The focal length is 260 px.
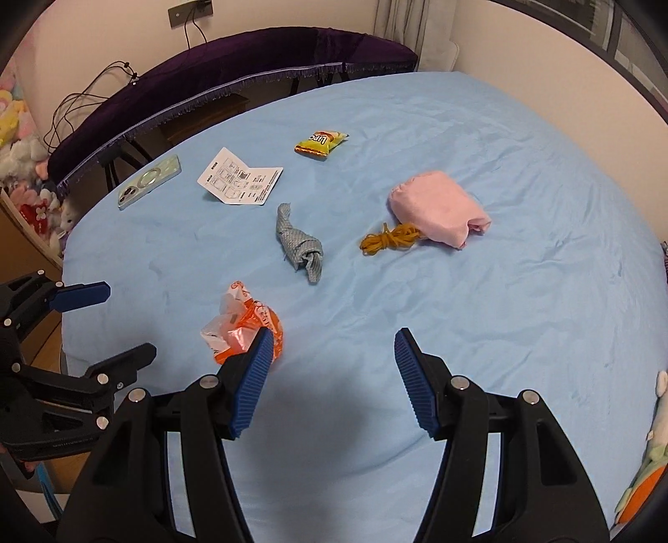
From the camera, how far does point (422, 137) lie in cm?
46.7

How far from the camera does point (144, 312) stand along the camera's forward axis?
272 millimetres

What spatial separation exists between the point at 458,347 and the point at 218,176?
0.413m

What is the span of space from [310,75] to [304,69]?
0.035m

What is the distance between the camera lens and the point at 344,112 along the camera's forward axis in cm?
51.6

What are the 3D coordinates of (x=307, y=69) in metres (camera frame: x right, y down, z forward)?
(-0.093, -0.712, 0.708)

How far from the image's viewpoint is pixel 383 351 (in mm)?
255

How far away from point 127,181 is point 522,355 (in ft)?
2.632

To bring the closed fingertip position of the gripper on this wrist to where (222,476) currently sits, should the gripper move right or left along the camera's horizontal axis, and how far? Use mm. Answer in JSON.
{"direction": "left", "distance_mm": 27}

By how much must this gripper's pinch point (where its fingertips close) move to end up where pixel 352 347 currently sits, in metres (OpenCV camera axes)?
(0.019, 0.045, 0.129)

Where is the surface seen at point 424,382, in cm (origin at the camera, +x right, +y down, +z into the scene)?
(3.2, 4.0, 7.9)

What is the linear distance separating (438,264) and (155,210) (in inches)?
18.26

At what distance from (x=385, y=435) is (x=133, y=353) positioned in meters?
0.227

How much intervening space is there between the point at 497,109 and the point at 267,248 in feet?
2.942

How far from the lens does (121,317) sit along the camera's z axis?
0.266 metres

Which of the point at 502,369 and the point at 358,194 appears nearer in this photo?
the point at 502,369

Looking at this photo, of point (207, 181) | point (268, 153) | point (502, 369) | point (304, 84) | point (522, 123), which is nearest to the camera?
point (502, 369)

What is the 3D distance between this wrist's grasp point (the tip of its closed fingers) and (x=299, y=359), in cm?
13.9

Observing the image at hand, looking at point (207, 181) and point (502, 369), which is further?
point (207, 181)

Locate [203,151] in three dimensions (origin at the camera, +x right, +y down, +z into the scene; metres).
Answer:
(-0.272, -0.248, 0.451)

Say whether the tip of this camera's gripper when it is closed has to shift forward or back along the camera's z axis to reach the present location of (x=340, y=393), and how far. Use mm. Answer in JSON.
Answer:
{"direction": "forward", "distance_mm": 105}

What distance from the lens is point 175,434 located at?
199mm

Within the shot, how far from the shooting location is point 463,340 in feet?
0.851

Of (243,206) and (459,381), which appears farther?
(243,206)

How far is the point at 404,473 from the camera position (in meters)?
0.188

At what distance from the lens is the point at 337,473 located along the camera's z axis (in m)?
0.191

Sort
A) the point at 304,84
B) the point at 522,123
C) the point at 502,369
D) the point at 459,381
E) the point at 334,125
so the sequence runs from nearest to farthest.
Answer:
the point at 459,381, the point at 502,369, the point at 334,125, the point at 522,123, the point at 304,84
